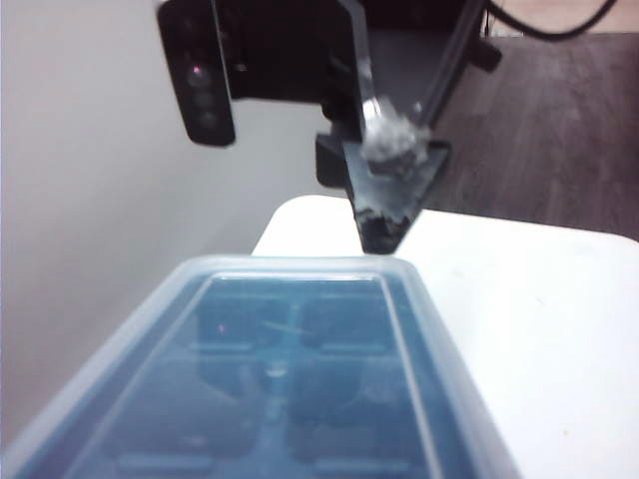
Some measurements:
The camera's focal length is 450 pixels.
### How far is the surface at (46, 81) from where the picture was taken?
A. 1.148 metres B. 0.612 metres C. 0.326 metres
B.

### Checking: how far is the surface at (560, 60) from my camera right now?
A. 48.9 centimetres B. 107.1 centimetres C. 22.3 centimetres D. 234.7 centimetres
D.

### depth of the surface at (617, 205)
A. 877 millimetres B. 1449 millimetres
B.

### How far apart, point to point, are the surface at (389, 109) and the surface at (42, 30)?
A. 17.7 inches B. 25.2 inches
B.

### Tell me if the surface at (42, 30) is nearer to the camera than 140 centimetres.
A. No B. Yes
B.

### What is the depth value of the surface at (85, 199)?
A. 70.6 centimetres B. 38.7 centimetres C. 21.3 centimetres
A.

